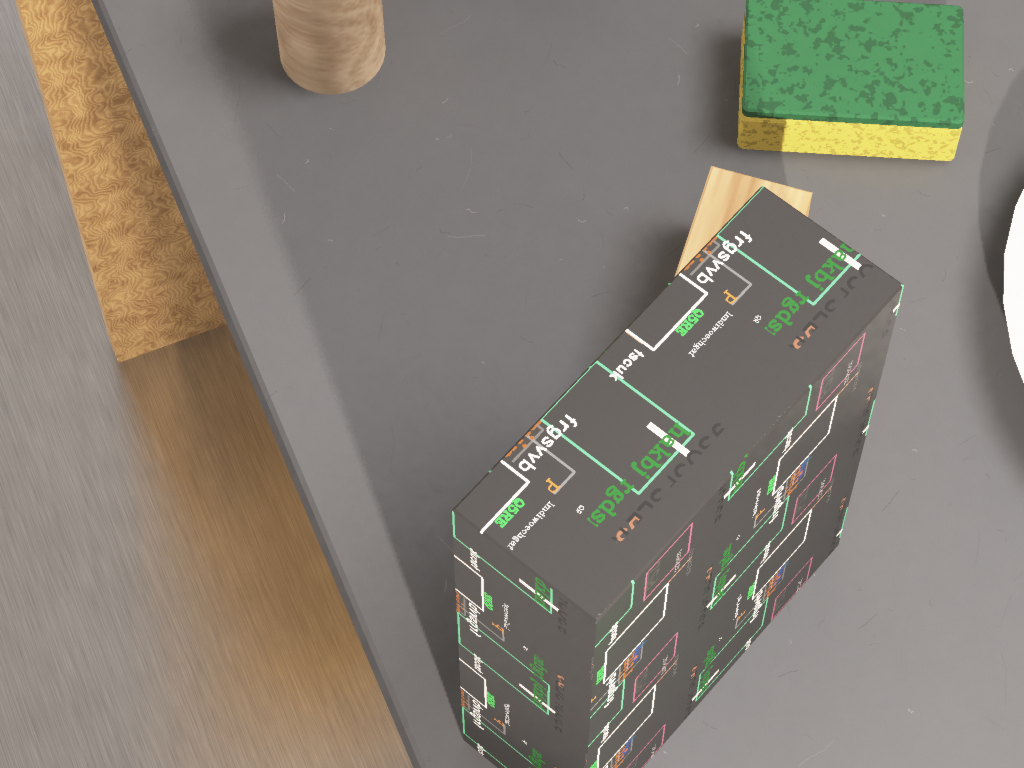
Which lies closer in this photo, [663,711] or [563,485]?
[563,485]

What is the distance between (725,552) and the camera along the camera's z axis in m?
0.912

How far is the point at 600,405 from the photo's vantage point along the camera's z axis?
0.863 metres

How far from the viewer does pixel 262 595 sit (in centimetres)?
188.3

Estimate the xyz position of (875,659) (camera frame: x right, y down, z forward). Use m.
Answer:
(0.139, 0.106, 1.044)

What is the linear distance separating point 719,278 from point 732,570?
11.3cm

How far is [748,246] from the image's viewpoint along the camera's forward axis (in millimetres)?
890

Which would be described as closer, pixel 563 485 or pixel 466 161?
pixel 563 485

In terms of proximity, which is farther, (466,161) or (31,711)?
(31,711)

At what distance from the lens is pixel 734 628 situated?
3.287ft

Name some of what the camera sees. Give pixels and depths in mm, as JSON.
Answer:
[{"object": "sponge", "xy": [852, 78], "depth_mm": 1130}]

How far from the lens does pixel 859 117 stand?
1.122 meters

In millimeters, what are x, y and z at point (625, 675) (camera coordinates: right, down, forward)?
(38, 97, 904)

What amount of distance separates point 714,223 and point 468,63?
0.156 meters

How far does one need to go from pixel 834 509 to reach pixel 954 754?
0.104m

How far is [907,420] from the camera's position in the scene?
1092mm

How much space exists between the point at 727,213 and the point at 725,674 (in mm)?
183

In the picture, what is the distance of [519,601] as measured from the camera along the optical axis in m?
0.865
